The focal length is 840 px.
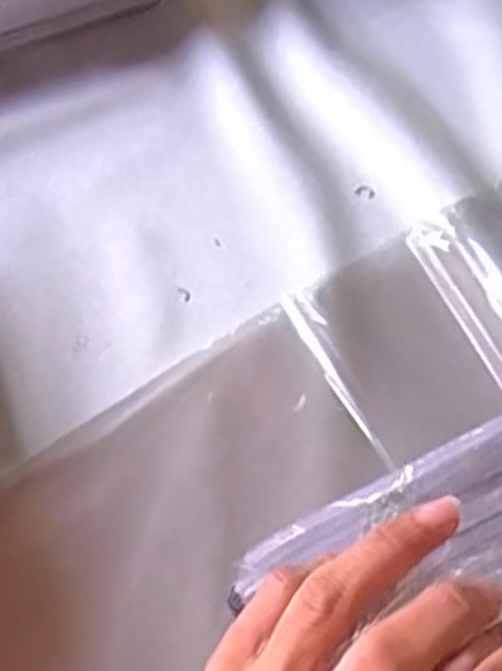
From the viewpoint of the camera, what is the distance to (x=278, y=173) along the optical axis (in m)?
0.621

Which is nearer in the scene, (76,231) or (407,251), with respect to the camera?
(407,251)

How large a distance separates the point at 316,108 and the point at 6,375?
299mm

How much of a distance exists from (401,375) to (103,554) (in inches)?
8.05

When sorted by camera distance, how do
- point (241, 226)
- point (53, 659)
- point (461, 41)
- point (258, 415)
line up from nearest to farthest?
point (53, 659) → point (258, 415) → point (241, 226) → point (461, 41)

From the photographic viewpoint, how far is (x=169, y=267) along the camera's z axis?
60.0cm

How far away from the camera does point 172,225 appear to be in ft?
2.026

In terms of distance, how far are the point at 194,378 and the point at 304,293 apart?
0.302ft

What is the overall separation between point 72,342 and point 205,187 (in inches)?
5.98

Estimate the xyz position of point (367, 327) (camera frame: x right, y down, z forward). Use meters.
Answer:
(0.077, -0.006, 0.547)

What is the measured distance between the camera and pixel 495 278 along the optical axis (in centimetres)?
54.0

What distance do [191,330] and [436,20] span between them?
349 millimetres

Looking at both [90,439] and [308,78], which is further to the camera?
[308,78]

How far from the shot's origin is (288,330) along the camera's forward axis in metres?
0.550

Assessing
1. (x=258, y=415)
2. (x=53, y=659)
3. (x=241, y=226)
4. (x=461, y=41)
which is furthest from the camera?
(x=461, y=41)

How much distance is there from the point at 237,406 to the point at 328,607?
30.5 cm

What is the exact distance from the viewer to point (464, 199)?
0.578 m

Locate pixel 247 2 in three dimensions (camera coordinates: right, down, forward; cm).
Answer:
(-0.2, -28.5, 71.4)

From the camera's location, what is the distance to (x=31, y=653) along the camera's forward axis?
0.473 metres

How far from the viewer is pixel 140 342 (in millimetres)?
570

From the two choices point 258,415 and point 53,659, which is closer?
point 53,659

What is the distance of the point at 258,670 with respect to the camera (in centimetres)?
24.2

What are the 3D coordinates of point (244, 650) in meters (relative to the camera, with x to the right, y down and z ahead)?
(-0.001, 0.093, 0.255)
